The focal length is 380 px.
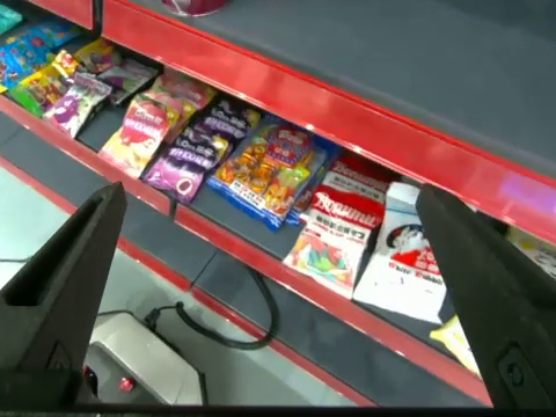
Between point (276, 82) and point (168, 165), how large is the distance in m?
0.480

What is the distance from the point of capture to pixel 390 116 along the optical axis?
0.293m

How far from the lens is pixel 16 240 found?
118.4cm

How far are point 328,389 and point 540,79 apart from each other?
92.8cm

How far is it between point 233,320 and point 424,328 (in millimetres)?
560

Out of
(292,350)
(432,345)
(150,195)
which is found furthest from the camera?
(292,350)

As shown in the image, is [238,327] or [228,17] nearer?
[228,17]

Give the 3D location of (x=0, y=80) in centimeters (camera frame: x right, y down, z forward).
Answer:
(-64.1, -29.7, 82.7)

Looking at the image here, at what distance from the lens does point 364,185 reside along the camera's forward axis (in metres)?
0.729

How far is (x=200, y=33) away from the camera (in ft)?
1.074

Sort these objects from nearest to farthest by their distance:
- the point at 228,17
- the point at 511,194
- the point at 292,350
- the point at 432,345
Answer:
1. the point at 511,194
2. the point at 228,17
3. the point at 432,345
4. the point at 292,350

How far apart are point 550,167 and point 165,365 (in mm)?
816

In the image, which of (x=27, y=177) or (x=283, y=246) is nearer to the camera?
(x=283, y=246)

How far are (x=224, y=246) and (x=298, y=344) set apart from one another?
43.0 cm

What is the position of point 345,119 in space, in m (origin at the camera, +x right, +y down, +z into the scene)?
(0.052, -0.069, 0.308)

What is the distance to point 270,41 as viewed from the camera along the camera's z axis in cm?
32.1

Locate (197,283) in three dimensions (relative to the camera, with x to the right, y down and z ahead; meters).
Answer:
(-0.227, 0.211, 1.060)

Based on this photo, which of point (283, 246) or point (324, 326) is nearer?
point (283, 246)

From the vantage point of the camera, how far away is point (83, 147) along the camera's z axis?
2.546 feet

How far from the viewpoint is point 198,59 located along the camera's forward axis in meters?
0.338

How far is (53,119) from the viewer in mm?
793

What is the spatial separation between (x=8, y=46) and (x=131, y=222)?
1.797 feet

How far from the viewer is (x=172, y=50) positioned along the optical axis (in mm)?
345
